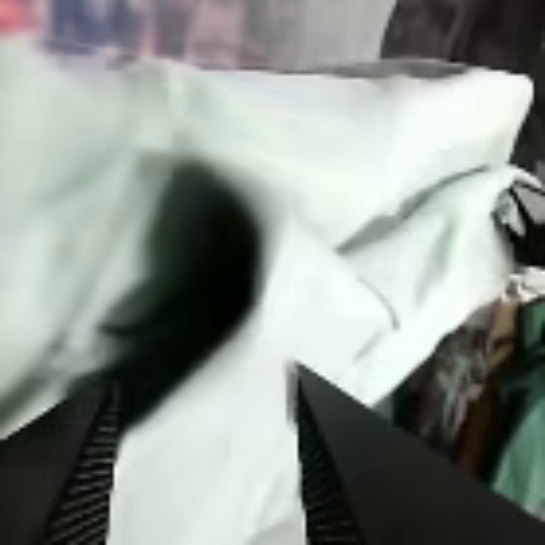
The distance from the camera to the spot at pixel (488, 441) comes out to nine hundred forty-nine millimetres.
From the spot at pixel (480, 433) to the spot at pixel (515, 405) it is fifty-one millimetres.
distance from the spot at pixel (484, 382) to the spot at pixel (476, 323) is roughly sixty-one millimetres
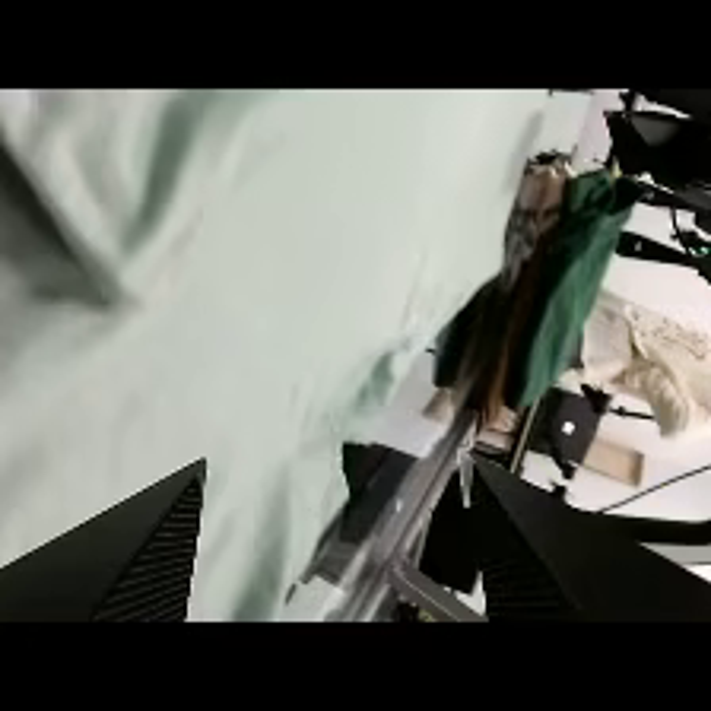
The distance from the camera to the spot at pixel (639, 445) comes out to four thousand seven hundred forty-eight millimetres.
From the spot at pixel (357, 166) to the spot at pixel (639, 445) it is four thousand eight hundred fifty-three millimetres.
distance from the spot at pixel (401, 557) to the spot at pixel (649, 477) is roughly four thousand three hundred fifteen millimetres
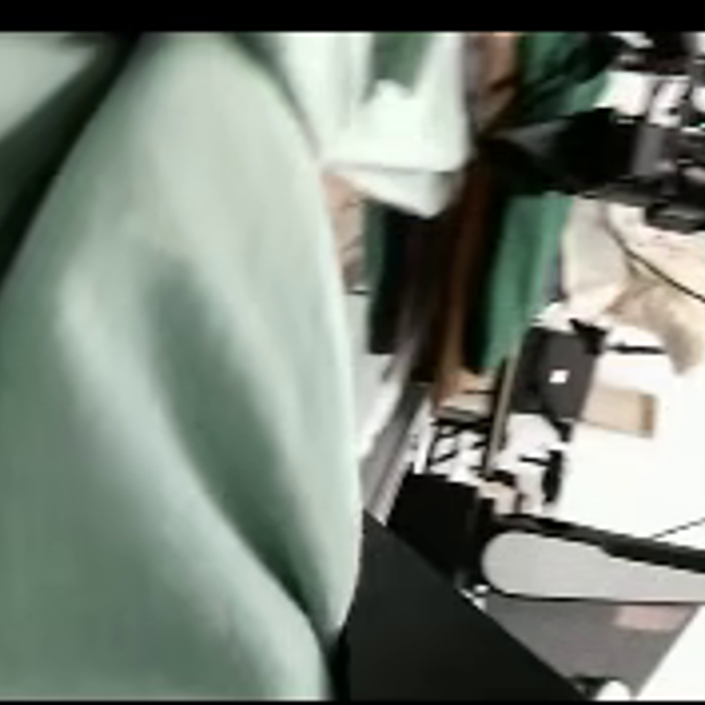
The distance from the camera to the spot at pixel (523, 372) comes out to three thousand ninety-nine millimetres.
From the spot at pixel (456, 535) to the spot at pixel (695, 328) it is one thousand three hundred sixty-seven millimetres.
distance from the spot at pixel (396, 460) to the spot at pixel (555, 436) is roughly two thousand five hundred twenty-six millimetres
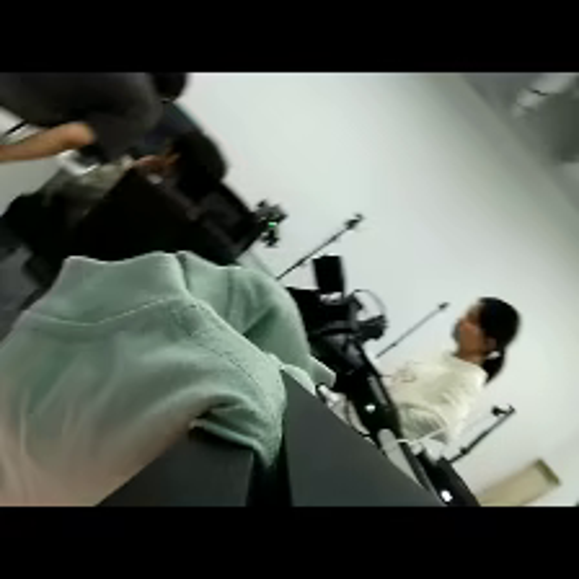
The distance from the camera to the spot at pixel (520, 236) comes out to four thousand five hundred seven millimetres.
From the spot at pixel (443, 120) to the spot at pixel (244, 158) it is one thousand four hundred thirty-two millimetres.
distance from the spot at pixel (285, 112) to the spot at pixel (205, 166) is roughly three thousand one hundred twenty-six millimetres
